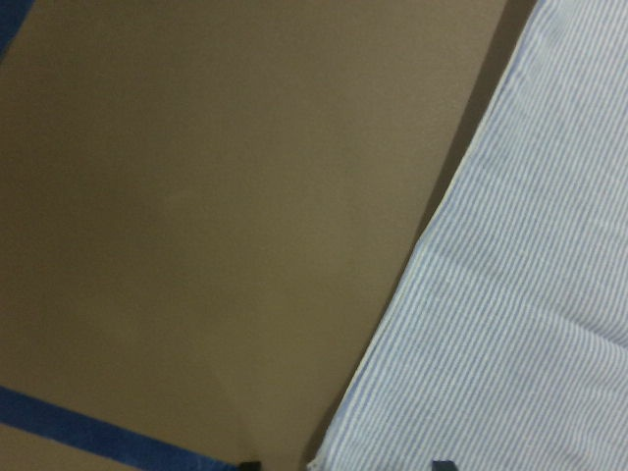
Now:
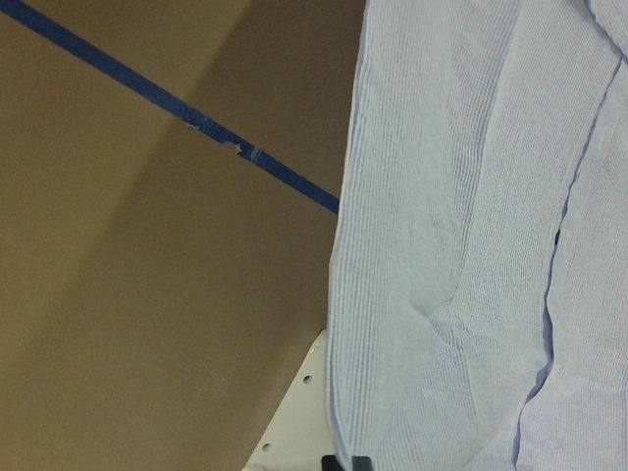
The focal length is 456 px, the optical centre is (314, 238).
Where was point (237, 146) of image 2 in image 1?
out of view
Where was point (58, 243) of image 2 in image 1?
out of view
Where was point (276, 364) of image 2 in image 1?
out of view
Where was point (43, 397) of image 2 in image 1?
out of view
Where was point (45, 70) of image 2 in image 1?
out of view
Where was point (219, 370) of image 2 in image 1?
out of view
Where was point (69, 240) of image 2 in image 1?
out of view
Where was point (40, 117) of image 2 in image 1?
out of view
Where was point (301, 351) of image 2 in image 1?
out of view
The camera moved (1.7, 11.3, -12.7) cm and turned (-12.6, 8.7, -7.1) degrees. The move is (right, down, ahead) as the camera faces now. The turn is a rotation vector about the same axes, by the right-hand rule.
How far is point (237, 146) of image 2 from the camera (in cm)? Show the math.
Same point in image 1: out of view, so can't triangulate
Depth by eye ≈ 28.5 cm
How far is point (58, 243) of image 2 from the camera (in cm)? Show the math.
Same point in image 1: out of view, so can't triangulate
Depth by eye ≈ 26.1 cm
